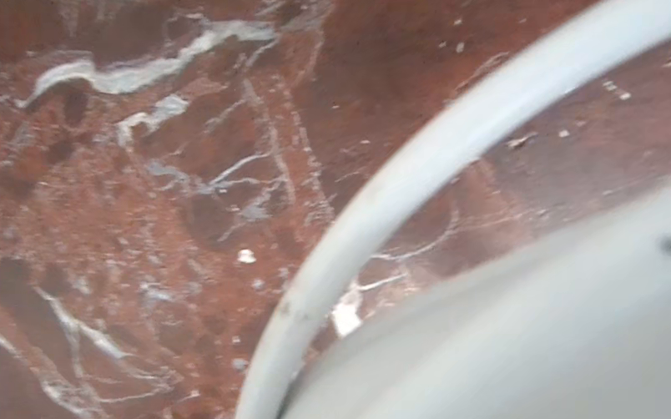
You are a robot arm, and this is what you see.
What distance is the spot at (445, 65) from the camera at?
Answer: 19.5 centimeters
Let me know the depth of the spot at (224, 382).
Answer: 25.0 centimeters
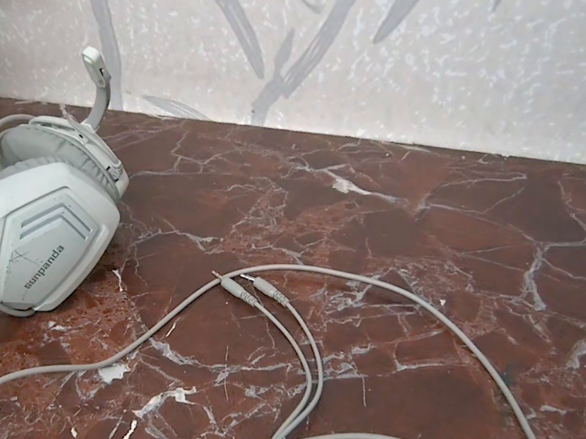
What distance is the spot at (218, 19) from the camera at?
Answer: 59.1 centimeters
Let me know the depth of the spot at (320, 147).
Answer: 56.9 centimeters
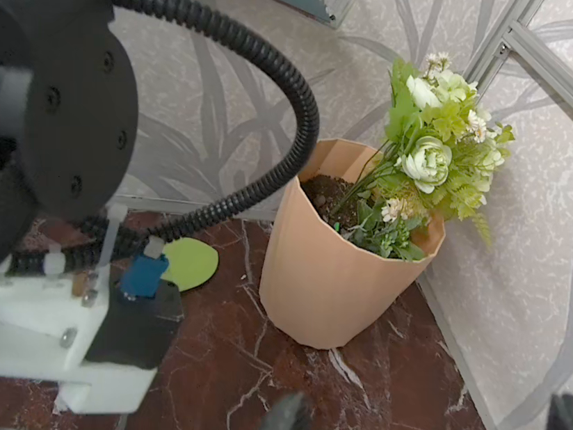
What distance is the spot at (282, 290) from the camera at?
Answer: 58.5 centimeters
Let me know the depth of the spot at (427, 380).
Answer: 64.6 centimeters
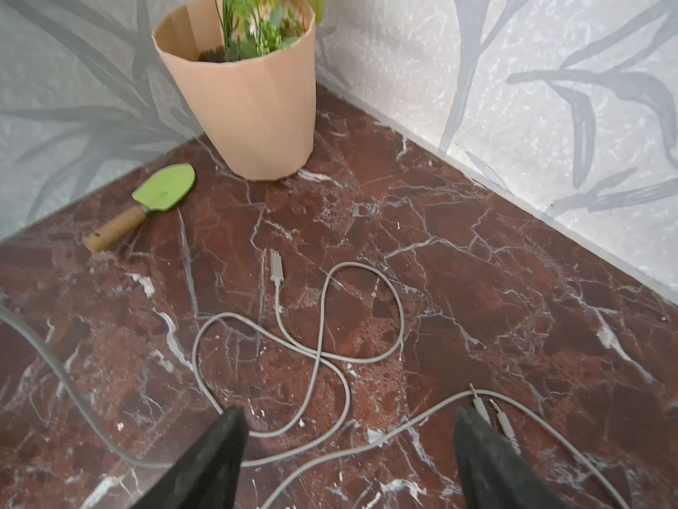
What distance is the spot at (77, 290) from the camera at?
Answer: 38.9 centimeters
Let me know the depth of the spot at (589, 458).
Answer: 27.2 centimeters
